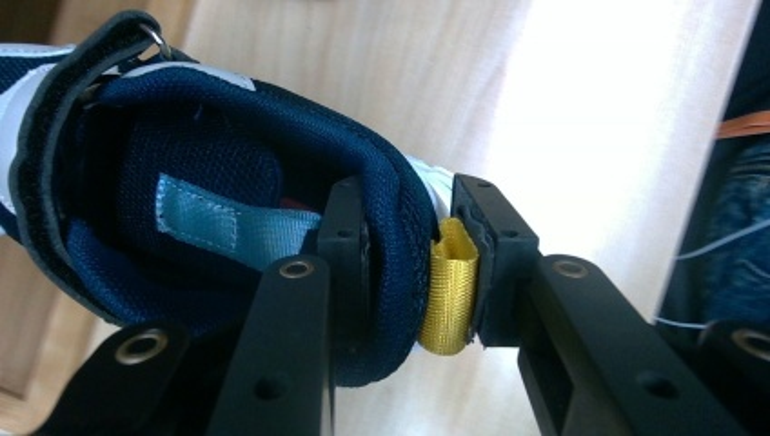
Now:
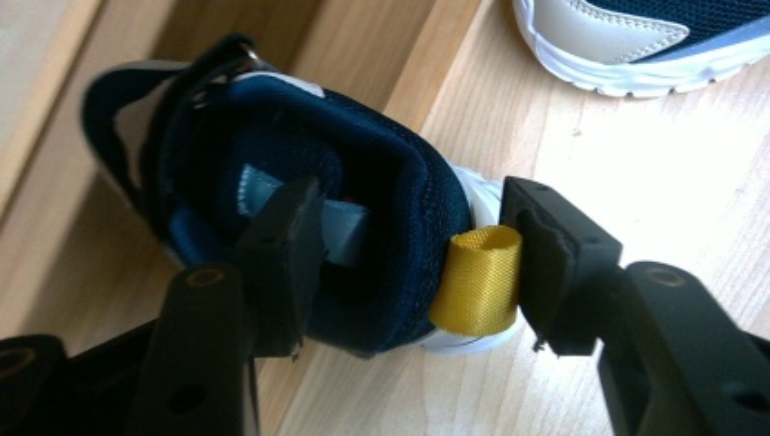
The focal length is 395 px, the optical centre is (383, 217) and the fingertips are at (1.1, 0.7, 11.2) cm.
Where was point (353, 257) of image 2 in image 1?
[41, 99]
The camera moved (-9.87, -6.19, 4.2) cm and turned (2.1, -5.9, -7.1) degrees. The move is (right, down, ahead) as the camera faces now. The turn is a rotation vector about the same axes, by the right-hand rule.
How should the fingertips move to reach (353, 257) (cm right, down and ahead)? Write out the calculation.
Match in image 1: (41, 99)
Lens distortion: small
Without the rotation = (41, 99) rotated by (-2.1, 5.9, 7.1) degrees = (124, 88)
Disparity in x = 124 − 353 = -229 px
Pixels from centre = 124 − 383 = -259 px
Depth = (focal length × move right − pixels from centre × move ahead) ÷ disparity = (395 × (-9.87) − (-259) × 4.2) ÷ (-229) = (-3898.65 − (-1087.8)) ÷ (-229) = -2810.85 ÷ (-229) = 12.3 cm
Right of the camera = (x − centre x) × depth ÷ focal length = (353 − 383) × 12.3 ÷ 395 = -0.9 cm
Down from the camera = (y − centre y) × depth ÷ focal length = (257 − 217) × 12.3 ÷ 395 = 1.2 cm
Offset = (right, down, depth) − fingertips = (-0.9, 1.2, 12.3) − (1.1, 0.7, 11.2) = (-2.0, 0.5, 1.1) cm
Is that point where the fingertips would close? maybe
